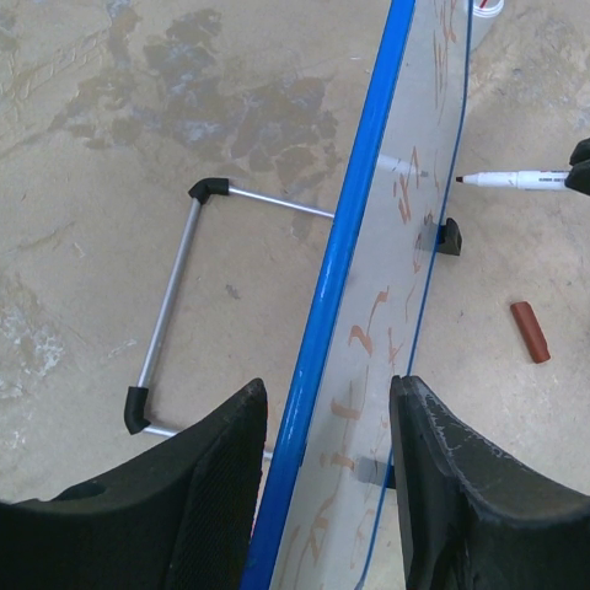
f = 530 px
Question: Please report the left/right offset of the white marker seen at x=529, y=178 from the gripper.
Answer: right by 9.0 cm

Question: What forward distance along the tool axis separates the fingertips from the white marker seen at x=529, y=178?
Answer: around 14.0 cm

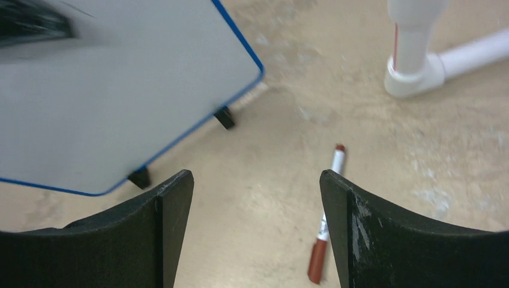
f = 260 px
Question: Please report the left/right offset of the whiteboard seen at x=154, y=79 from the gripper.
Answer: left by 11.1 cm

Question: What forward distance along the tool axis separates the fingertips from the whiteboard?
Answer: around 16.5 cm

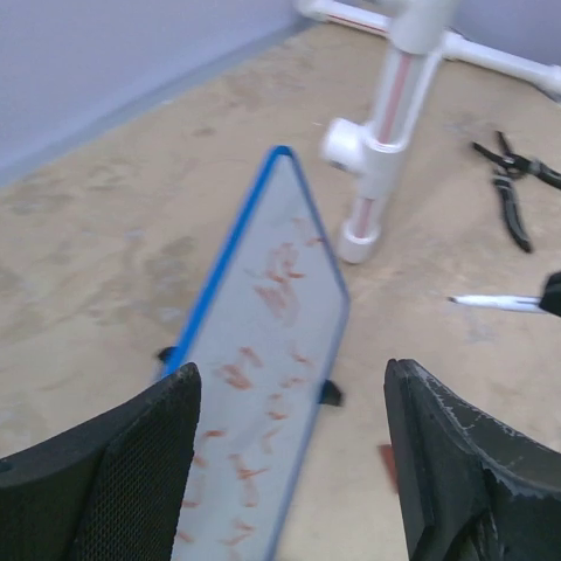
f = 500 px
Question: Please report the left/right offset of the whiteboard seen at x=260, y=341 from the gripper.
Answer: left by 3.4 cm

Question: What forward distance along the tool axis separates the fingertips from the marker?
Answer: around 12.2 cm

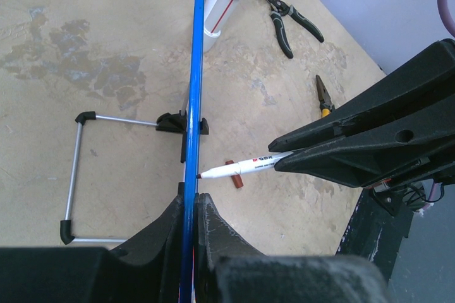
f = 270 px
Question: Please report the left/right offset of the white marker from the gripper.
Answer: right by 4.7 cm

Question: What forward distance along the tool axis separates the fingertips from the white marker?
Answer: around 4.8 cm

